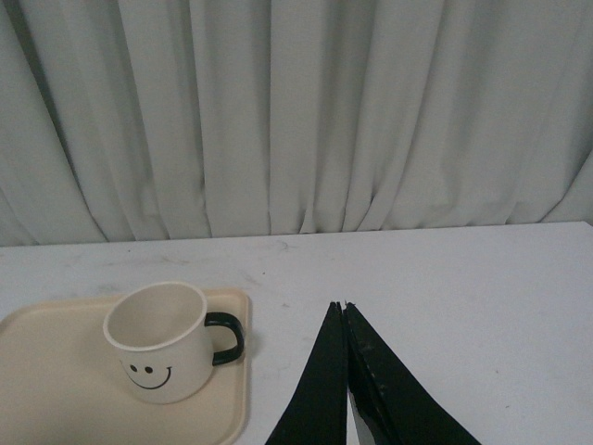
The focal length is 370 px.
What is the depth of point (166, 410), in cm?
35.6
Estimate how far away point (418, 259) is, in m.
0.56
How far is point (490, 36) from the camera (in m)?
0.46
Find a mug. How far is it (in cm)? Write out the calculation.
Pixel: (155, 326)
Edge pixels: (151, 285), (200, 387)
Size in the image = sqrt((200 - 151)^2 + (387 - 285)^2) = 113 px
True size: about 11.4 cm
Depth = focal length * true size / size in the image = 370 * 11.4 / 113 = 37.3 cm
